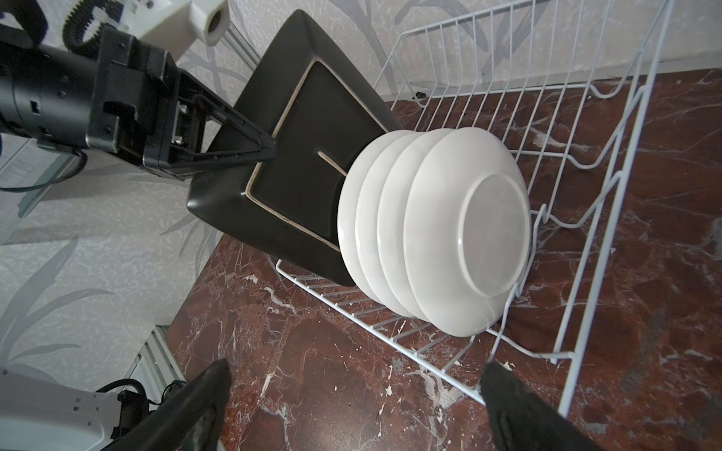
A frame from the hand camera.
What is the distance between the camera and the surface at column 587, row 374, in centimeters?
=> 24.8 centimeters.
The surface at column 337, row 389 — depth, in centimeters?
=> 36.9 centimeters.
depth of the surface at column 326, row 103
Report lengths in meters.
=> 0.249 meters.
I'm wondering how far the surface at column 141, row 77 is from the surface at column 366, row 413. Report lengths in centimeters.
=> 39.1 centimeters.
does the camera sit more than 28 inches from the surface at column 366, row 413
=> No.
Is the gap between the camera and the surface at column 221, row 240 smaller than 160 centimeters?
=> Yes.
